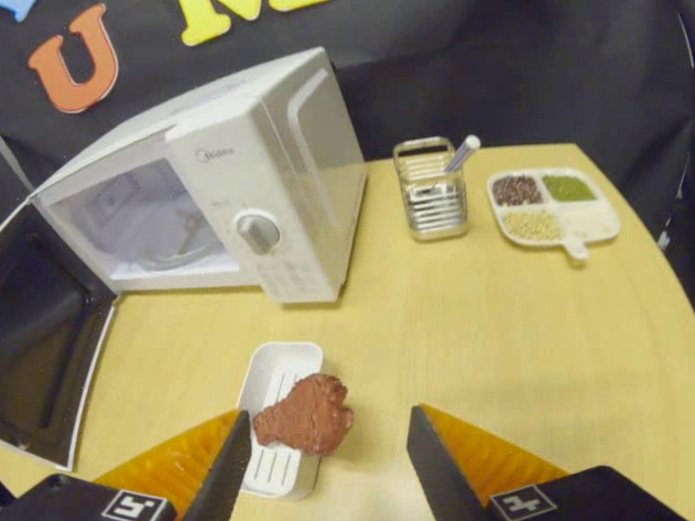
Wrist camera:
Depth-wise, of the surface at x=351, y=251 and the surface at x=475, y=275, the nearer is the surface at x=475, y=275.
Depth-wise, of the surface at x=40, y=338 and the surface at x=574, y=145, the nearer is the surface at x=40, y=338.
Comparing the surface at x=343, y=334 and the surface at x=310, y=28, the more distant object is the surface at x=310, y=28.
